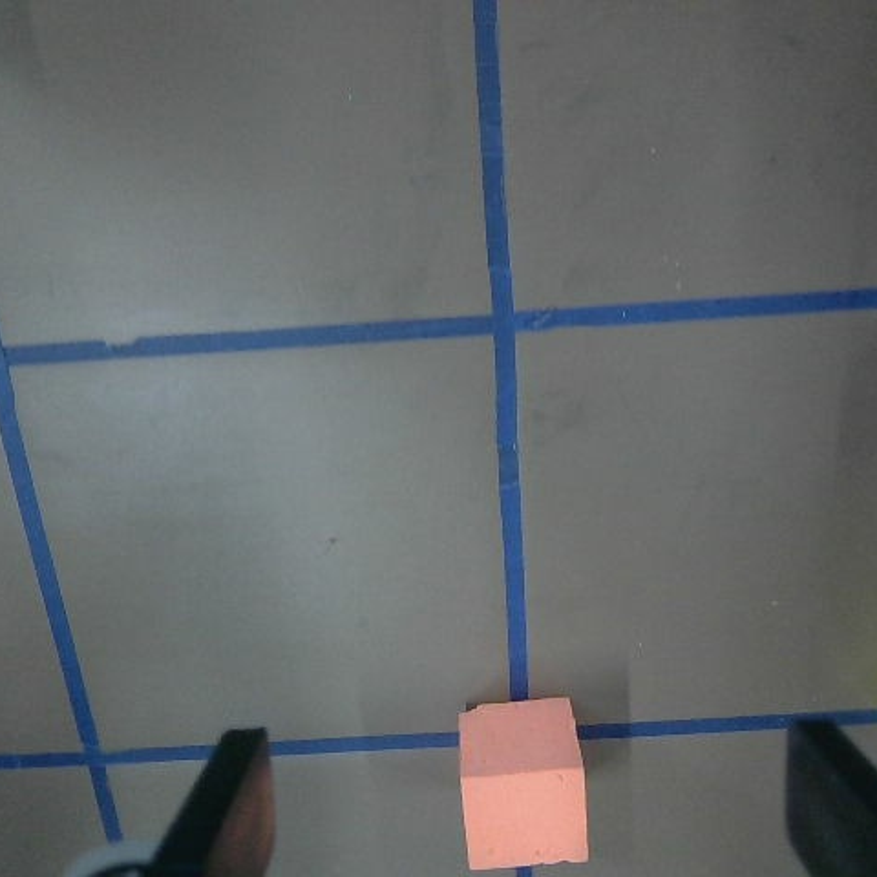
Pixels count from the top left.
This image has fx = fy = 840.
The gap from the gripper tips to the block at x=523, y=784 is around 28.2 cm.
